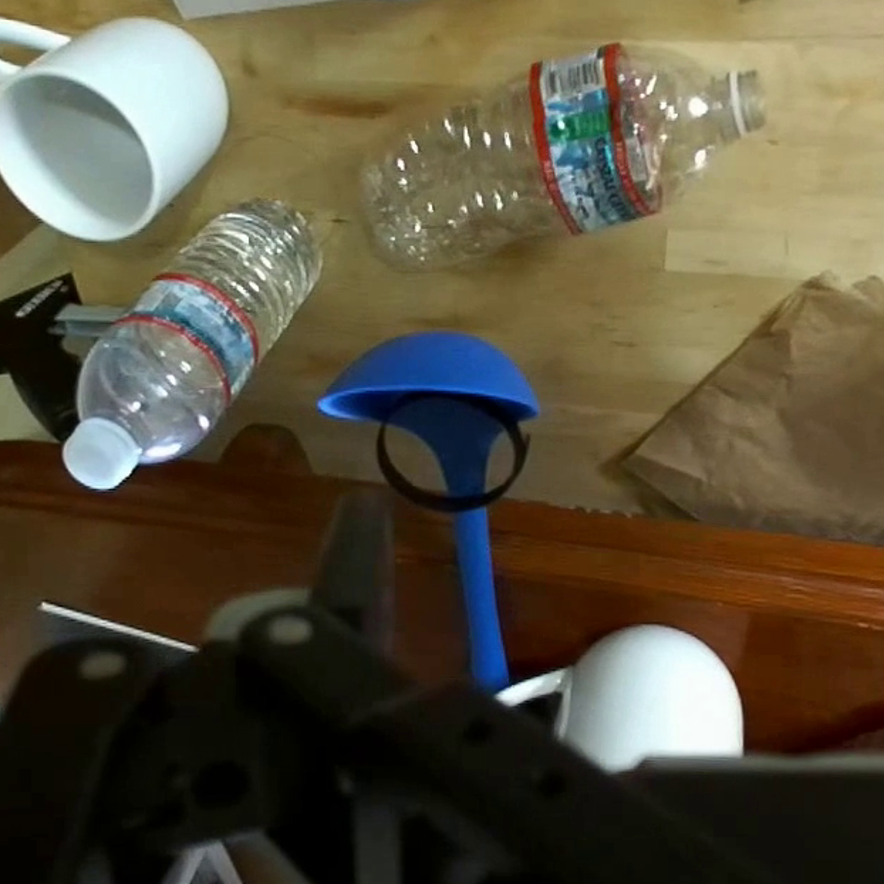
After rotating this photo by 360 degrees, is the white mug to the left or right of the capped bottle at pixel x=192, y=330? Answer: right
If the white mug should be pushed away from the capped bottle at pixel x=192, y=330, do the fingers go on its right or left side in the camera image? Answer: left
